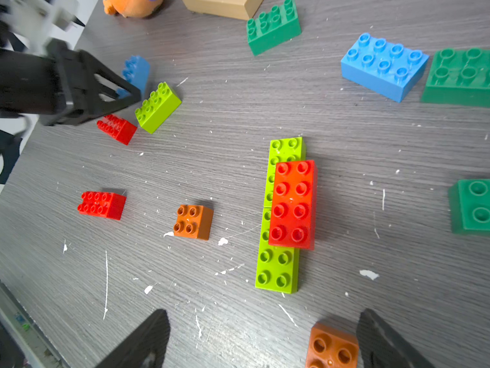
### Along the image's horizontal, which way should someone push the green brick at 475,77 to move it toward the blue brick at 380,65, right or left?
Left.

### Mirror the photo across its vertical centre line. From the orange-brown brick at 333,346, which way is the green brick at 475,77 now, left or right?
Left.

